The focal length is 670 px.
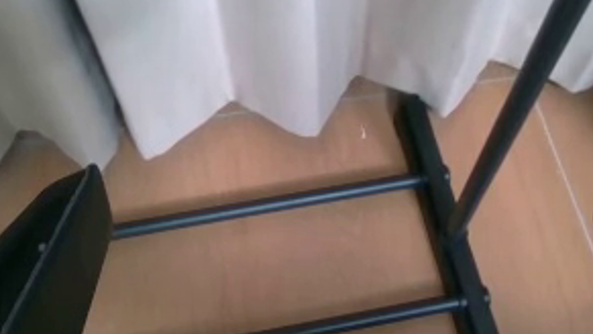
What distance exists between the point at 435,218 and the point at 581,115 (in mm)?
278

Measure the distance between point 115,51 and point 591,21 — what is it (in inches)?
21.68

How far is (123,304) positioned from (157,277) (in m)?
0.050

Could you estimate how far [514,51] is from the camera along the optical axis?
35.28 inches

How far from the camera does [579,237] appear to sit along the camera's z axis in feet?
2.699

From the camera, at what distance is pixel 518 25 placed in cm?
85.9

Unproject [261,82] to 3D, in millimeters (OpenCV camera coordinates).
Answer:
(-40, -99, 795)

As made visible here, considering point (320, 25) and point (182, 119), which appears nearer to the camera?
point (320, 25)

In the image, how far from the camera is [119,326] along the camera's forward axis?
0.763 metres

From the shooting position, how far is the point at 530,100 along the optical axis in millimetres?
546

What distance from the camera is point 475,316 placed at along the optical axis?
74.1cm

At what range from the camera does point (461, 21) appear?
2.371 feet

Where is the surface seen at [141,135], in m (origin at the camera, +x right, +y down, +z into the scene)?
(-0.177, -0.036, 0.776)

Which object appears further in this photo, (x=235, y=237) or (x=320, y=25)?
(x=235, y=237)

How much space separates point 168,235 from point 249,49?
0.247 meters

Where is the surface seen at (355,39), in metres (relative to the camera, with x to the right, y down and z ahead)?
(0.072, -0.152, 0.811)

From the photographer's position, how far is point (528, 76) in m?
0.521

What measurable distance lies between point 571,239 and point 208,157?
0.471 m

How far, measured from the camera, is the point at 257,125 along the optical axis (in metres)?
0.894

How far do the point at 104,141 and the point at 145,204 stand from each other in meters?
0.099

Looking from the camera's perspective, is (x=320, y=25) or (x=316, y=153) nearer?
(x=320, y=25)
